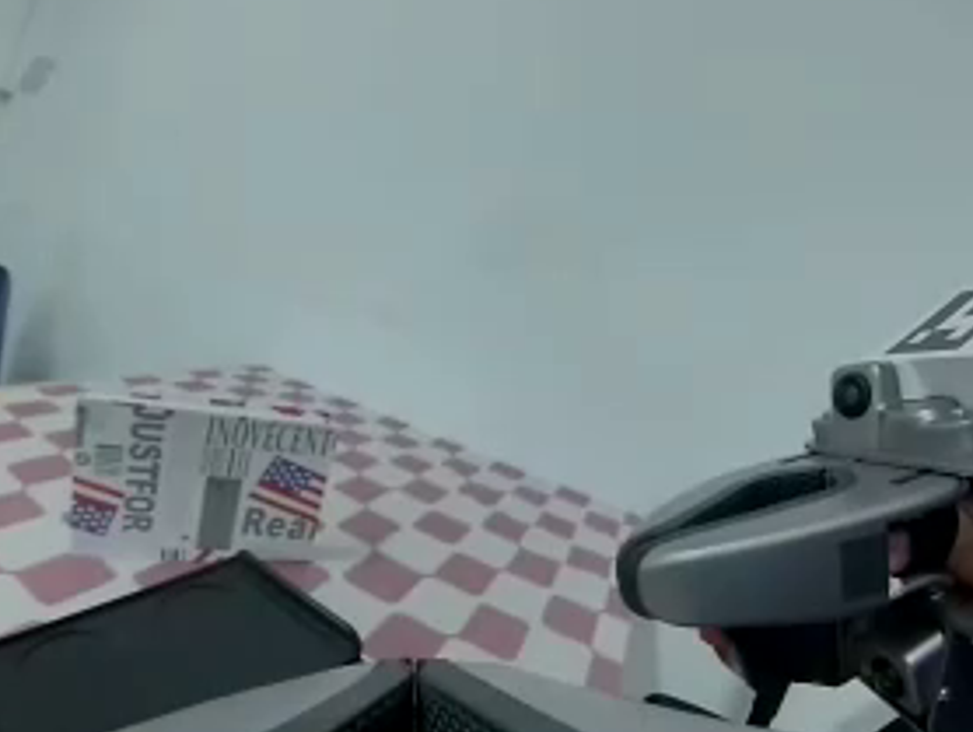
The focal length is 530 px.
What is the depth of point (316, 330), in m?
1.276
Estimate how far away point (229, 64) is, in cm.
133.5
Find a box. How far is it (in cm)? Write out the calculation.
Pixel: (197, 478)
Endpoints: (76, 475), (328, 484)
Size in pixels = sqrt((328 - 76)^2 + (484 - 475)^2) = 252 px
Physical size ≈ 24.9 cm
Distance = focal length * physical size / size in pixels = 530 * 24.9 / 252 = 52.4 cm
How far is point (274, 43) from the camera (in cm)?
126.2
